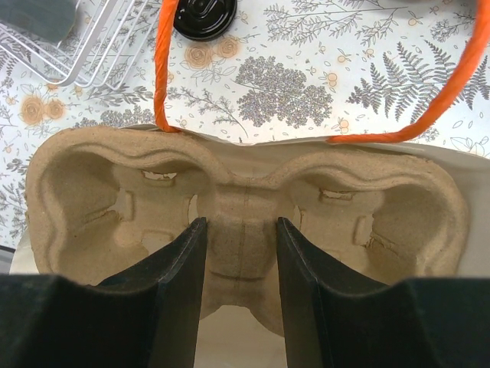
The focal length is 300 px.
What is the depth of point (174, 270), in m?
0.08
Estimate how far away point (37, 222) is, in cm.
14.7
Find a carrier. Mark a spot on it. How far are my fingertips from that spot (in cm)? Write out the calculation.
Where the fingertips would meet: at (242, 226), depth ≈ 14.9 cm
Carrier: at (91, 184), depth ≈ 16.2 cm
Ahead = object depth - fingertip depth = 16.2 - 14.9 = 1.3 cm
Right of the fingertips ≈ -8.2 cm
Down from the fingertips ≈ -2.1 cm
Straight-line distance = sqrt(ahead^2 + right^2 + down^2) = sqrt(1.3^2 + (-8.2)^2 + (-2.1)^2) = 8.6 cm
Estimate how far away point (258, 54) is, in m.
0.39
